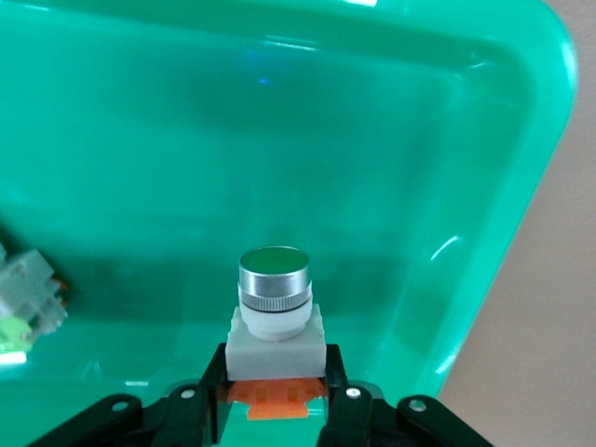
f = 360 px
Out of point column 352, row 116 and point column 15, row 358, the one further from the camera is point column 15, row 358.
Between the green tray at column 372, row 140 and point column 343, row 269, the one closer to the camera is the green tray at column 372, row 140.
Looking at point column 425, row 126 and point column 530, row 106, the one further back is point column 425, row 126.
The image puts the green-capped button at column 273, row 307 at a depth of 5.2 in.
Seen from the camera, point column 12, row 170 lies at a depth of 5.7 in.
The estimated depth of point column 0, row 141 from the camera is 5.5 in.
